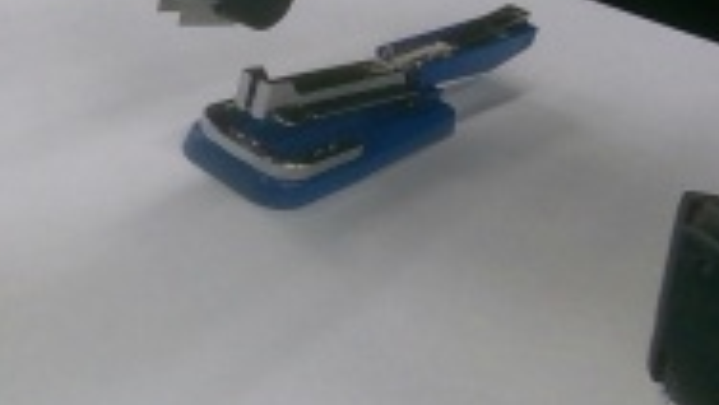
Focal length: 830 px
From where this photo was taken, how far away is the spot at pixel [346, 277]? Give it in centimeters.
About 28.1 cm
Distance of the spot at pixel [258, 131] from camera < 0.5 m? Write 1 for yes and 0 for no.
1
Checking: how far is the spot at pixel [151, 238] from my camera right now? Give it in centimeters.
About 26.8 cm
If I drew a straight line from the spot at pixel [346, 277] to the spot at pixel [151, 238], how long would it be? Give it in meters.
About 0.066 m
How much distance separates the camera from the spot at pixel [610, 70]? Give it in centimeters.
About 53.8 cm
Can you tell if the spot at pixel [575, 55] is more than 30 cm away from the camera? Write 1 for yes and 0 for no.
1
